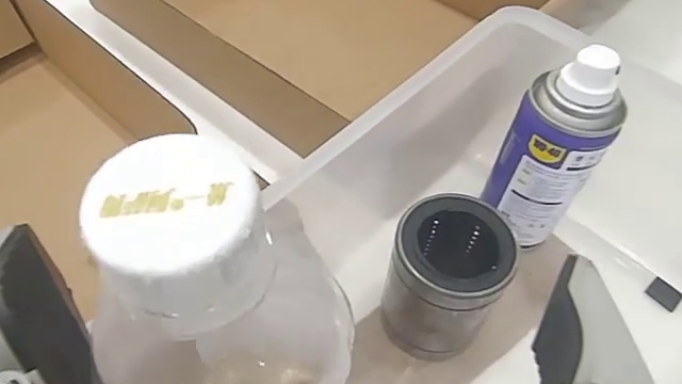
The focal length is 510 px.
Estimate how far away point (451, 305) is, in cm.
20.6
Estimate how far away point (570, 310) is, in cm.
10.6
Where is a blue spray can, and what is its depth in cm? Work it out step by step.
Pixel: (553, 147)
Edge pixels: (516, 114), (596, 168)
Apparent size = √((596 − 516)² + (168 − 114)²) = 97 px
Actual size ≈ 4.2 cm
Distance = focal length × actual size ÷ apparent size = 510 × 4.2 ÷ 97 = 22.1 cm
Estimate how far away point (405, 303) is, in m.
0.226
